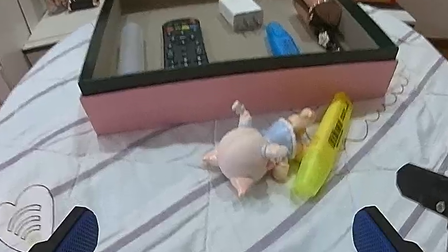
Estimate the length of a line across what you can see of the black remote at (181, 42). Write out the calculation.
Physical size: about 4.3 cm
Opposite edges: (163, 45), (203, 40)
Size in the image = sqrt((203 - 163)^2 + (45 - 40)^2) = 40 px
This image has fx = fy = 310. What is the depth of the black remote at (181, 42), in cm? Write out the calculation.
Depth = focal length * physical size / size in the image = 310 * 4.3 / 40 = 33.3 cm
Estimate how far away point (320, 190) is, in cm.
21.8
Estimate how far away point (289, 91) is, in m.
0.258
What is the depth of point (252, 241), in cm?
19.3
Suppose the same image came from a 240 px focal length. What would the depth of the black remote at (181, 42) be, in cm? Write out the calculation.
Depth = focal length * physical size / size in the image = 240 * 4.3 / 40 = 25.8 cm
